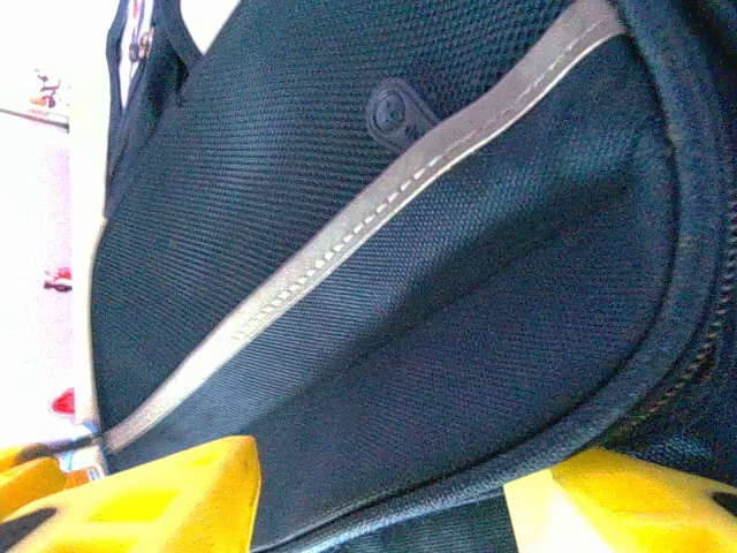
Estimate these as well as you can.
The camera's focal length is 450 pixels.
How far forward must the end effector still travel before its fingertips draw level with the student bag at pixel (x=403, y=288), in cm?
2.3 cm.
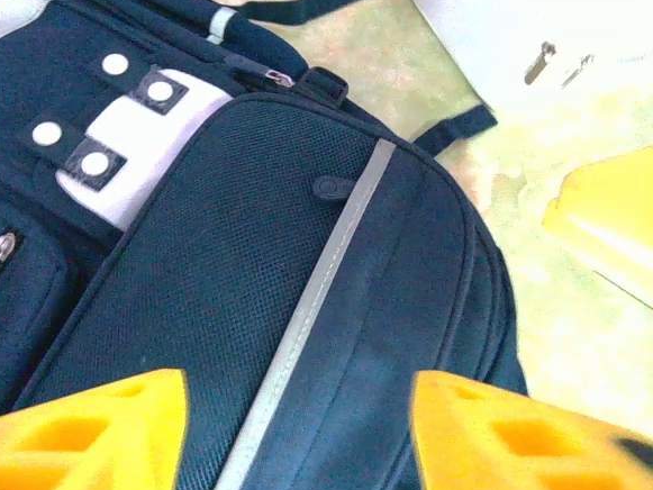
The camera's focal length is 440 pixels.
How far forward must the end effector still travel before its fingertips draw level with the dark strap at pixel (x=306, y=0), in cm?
41.5 cm.
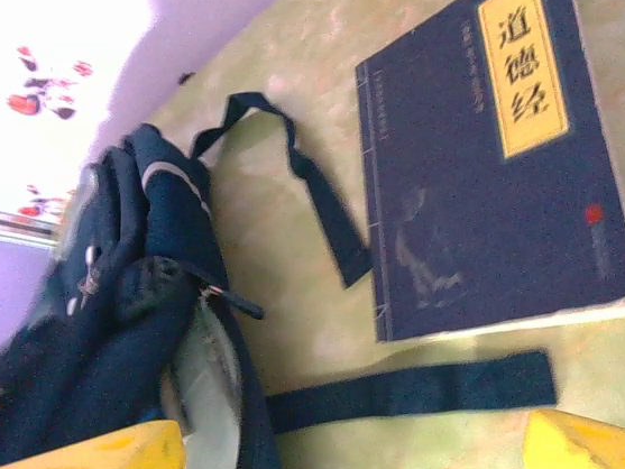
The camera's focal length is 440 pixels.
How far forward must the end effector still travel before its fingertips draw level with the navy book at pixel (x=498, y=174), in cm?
14.0 cm.
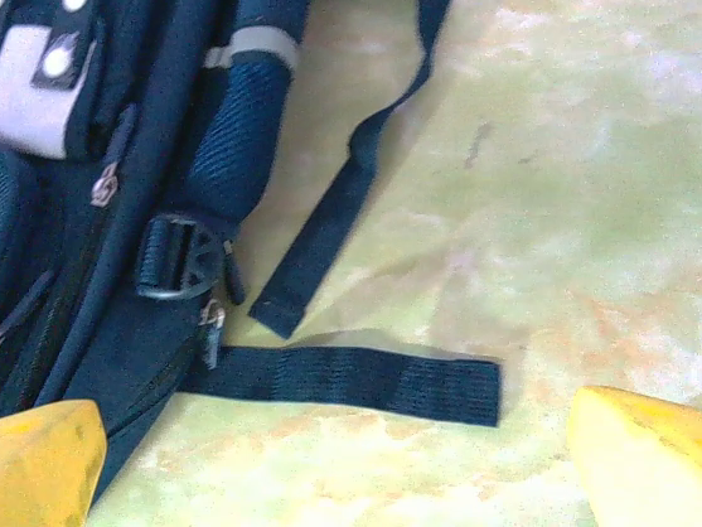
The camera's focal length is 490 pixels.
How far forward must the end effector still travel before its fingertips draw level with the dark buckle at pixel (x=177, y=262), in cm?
9.7 cm.
